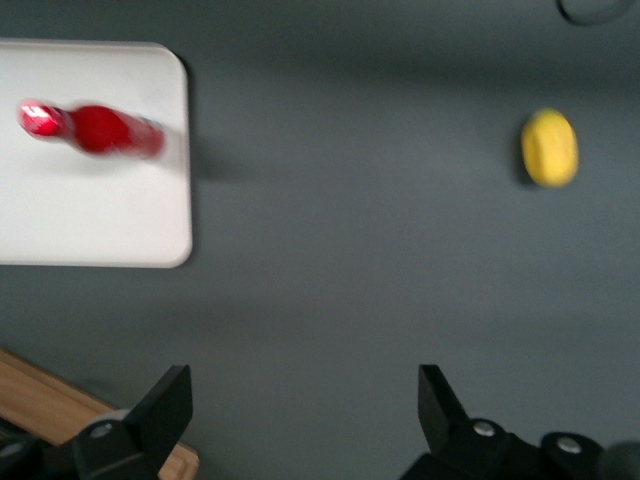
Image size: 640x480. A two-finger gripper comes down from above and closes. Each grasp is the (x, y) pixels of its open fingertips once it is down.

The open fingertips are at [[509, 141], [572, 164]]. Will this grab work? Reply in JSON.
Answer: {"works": true}

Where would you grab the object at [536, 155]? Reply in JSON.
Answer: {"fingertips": [[508, 136], [573, 123]]}

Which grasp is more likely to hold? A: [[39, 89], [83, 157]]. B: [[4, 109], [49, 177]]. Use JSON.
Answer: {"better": "A", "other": "misses"}

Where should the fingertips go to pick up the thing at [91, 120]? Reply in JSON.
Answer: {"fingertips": [[49, 77], [90, 163]]}

